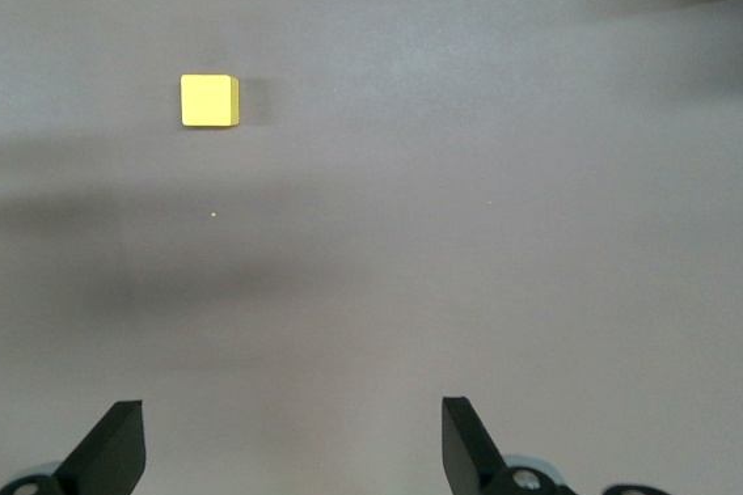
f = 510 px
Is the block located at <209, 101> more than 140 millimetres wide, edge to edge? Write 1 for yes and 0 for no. 0
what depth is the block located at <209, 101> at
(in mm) Around 502 millimetres.
